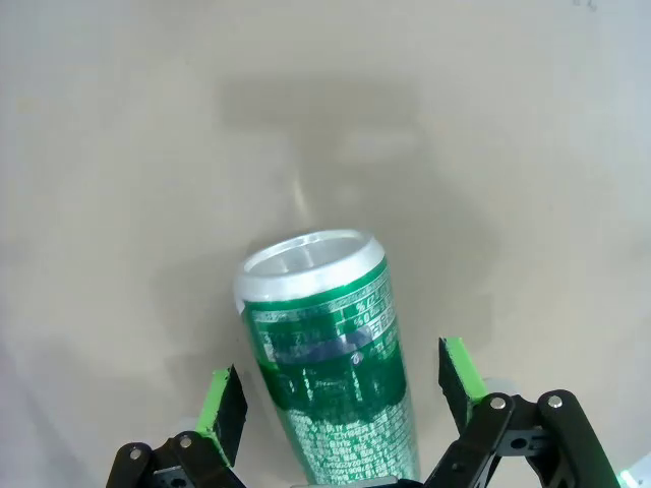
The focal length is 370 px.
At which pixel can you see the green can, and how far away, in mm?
(331, 356), 114 mm

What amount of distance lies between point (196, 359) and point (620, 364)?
0.278 metres

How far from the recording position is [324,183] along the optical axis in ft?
0.485

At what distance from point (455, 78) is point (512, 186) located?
0.184 ft

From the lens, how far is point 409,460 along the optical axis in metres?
0.127

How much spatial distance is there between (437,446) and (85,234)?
21.8 centimetres

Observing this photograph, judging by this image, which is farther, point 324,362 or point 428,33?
point 428,33

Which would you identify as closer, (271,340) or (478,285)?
(271,340)

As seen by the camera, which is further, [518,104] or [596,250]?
[596,250]

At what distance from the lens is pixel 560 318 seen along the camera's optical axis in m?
0.178

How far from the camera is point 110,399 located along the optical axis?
0.528ft

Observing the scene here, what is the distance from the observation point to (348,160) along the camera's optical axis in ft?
0.480

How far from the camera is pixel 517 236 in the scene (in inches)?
6.39

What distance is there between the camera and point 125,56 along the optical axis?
125 millimetres

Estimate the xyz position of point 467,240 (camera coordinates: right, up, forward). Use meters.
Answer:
(0.064, 0.004, 0.160)

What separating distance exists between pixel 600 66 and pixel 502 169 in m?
0.096

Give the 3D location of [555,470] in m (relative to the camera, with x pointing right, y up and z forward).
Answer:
(0.066, -0.063, 0.078)

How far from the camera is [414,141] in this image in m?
0.147
